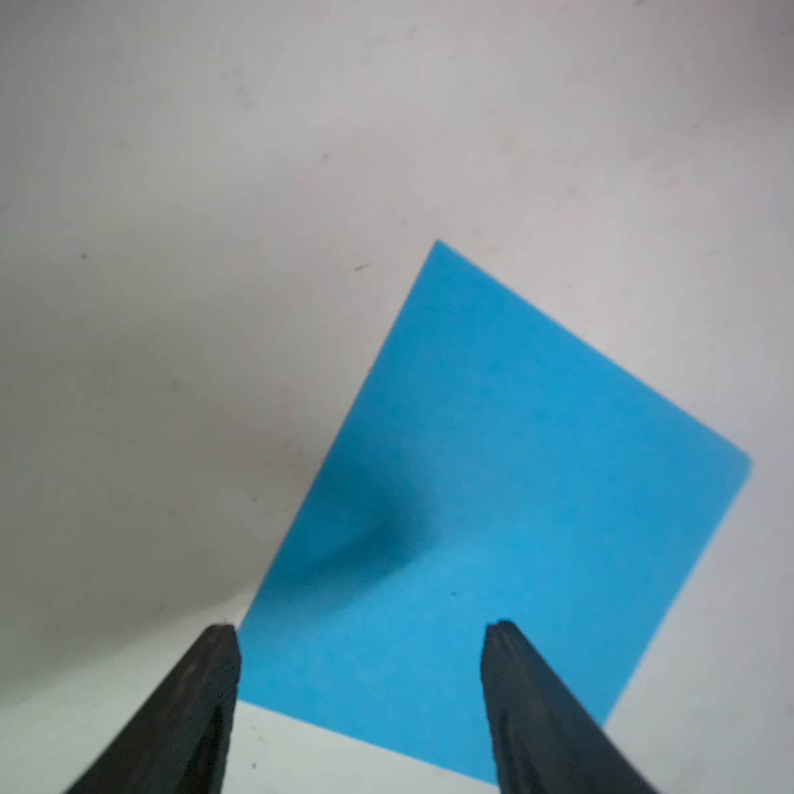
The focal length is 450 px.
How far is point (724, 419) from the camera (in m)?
0.127
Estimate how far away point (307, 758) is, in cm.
11.7
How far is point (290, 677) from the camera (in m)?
0.113
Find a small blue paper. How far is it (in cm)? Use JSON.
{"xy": [519, 489], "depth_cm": 11.7}
